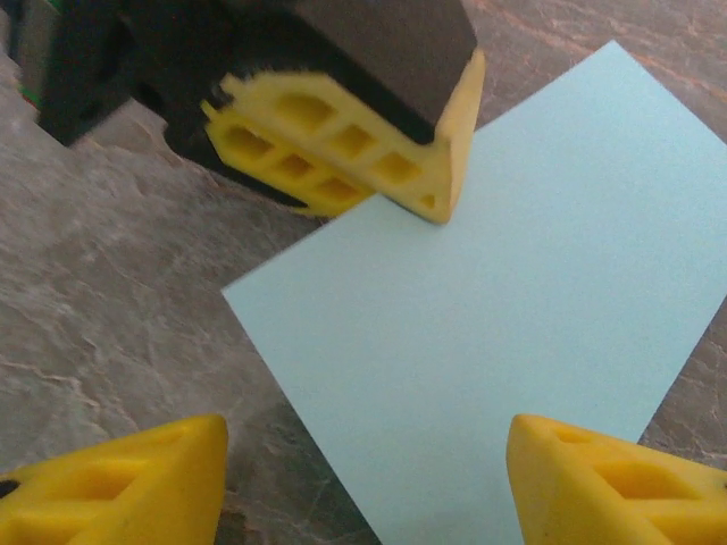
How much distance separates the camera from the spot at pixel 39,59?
approximately 8.6 centimetres

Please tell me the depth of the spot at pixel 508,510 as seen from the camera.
approximately 10.2 centimetres

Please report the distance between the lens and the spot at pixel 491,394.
approximately 11.0 centimetres

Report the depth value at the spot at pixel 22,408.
approximately 11.4 centimetres

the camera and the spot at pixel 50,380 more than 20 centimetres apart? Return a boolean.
false

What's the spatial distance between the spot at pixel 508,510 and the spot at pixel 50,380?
approximately 12.2 centimetres

